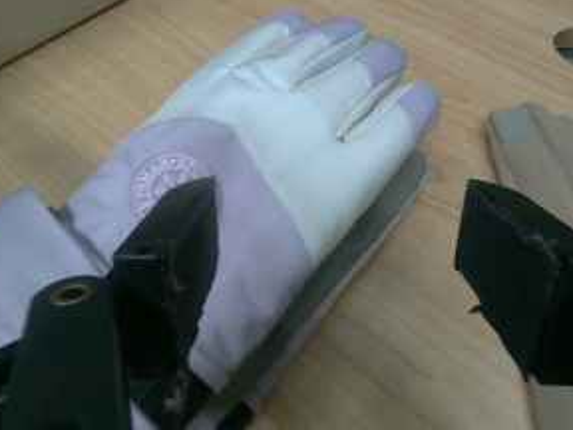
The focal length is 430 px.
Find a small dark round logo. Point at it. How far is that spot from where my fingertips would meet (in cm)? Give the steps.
Where the fingertips would meet: pixel (329, 216), depth ≈ 11.2 cm
Small dark round logo: pixel (168, 170), depth ≈ 14.7 cm
Forward = object depth - fingertip depth = 14.7 - 11.2 = 3.5 cm
Right of the fingertips ≈ -5.2 cm
Down from the fingertips ≈ -1.3 cm
Total distance = √(forward² + right² + down²) = √(3.5² + (-5.2)² + (-1.3)²) = 6.4 cm
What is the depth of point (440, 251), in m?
0.211
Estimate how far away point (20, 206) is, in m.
0.141
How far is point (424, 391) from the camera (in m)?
0.176
